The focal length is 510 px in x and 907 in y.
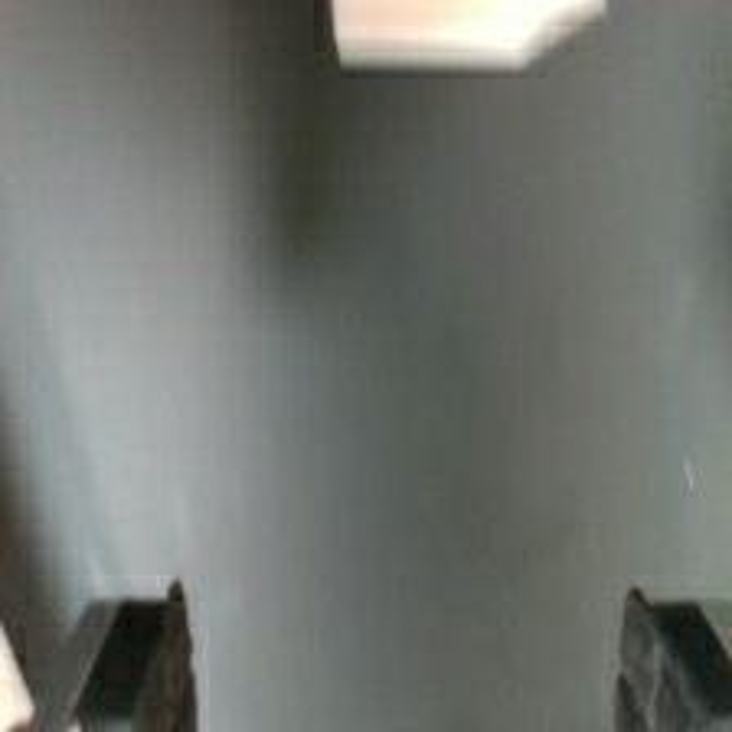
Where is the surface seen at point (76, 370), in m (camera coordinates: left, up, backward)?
(0.068, -0.001, -0.120)

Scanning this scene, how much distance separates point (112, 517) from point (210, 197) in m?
0.055

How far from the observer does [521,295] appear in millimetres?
118

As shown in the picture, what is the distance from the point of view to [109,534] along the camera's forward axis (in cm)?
13.1

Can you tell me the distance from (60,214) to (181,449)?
0.128 feet

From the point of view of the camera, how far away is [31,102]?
4.16 inches

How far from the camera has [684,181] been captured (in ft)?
0.369

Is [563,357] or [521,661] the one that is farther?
[521,661]

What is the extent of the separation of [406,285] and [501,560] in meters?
0.050

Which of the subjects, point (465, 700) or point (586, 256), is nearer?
point (586, 256)

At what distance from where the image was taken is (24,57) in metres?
0.104

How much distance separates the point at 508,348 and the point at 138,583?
9.9 cm

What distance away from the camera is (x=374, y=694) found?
0.478 feet

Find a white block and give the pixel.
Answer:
[459, 27]

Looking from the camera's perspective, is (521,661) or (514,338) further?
(521,661)

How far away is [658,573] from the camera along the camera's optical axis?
13.7cm

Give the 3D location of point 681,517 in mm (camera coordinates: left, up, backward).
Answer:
(-80, -23, -133)

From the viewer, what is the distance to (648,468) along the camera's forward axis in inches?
5.10
